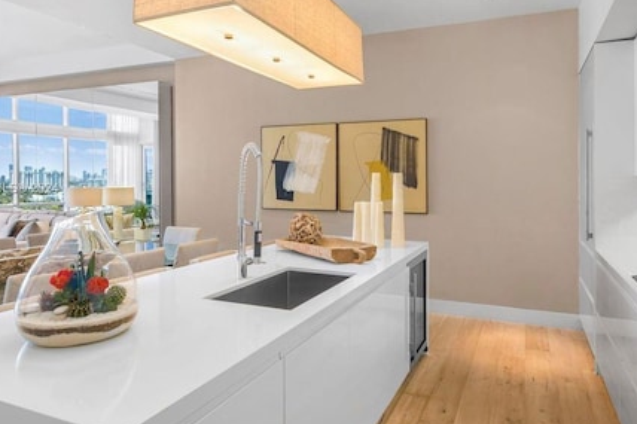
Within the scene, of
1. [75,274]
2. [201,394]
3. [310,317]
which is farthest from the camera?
[310,317]

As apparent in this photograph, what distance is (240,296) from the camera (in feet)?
6.21

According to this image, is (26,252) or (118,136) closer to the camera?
(26,252)

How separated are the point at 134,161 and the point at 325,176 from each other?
299 centimetres

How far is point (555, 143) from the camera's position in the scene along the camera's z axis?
3.71 meters

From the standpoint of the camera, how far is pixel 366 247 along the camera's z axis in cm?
236

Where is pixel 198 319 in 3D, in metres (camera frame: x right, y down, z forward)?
(-0.37, 0.33, 1.42)

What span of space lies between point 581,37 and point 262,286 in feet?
10.7

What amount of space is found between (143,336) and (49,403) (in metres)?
0.37

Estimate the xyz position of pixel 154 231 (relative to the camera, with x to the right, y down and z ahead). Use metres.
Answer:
(-2.03, 0.23, 5.67)

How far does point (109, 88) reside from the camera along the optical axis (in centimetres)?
596

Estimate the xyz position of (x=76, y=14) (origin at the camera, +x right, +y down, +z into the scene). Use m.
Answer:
(-2.13, -1.76, 3.98)

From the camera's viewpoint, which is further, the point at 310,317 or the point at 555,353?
the point at 555,353

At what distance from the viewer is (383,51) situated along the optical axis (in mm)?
4391

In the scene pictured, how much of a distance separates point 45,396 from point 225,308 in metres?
0.65

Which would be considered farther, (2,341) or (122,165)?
(122,165)

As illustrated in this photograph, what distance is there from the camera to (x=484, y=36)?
393 cm

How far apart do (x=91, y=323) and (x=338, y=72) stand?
189 cm

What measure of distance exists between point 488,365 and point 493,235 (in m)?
1.32

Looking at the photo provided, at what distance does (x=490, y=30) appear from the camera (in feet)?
12.8

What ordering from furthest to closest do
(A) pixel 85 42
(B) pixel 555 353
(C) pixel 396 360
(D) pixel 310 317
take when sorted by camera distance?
(A) pixel 85 42
(B) pixel 555 353
(C) pixel 396 360
(D) pixel 310 317

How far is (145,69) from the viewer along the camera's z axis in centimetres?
589

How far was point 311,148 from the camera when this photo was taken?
480cm
